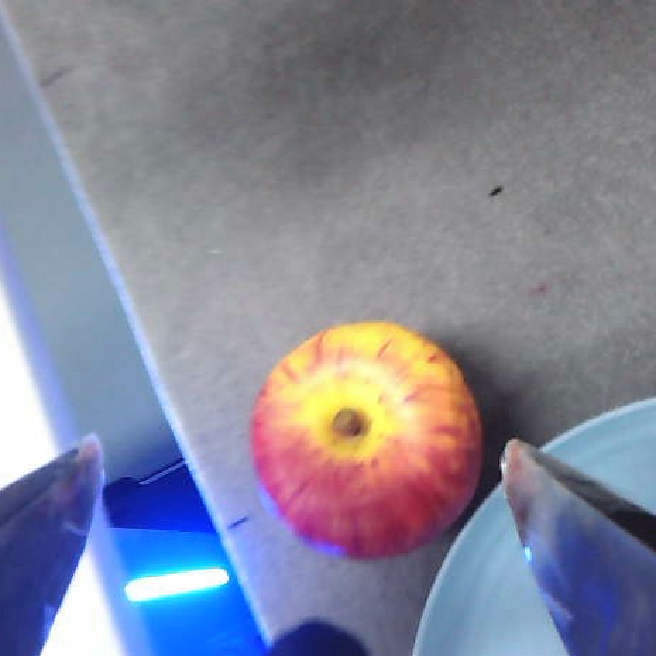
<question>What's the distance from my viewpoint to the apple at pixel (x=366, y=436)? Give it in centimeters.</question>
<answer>17.8 cm</answer>
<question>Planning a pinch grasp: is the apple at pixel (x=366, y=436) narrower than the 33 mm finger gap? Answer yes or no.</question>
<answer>No</answer>
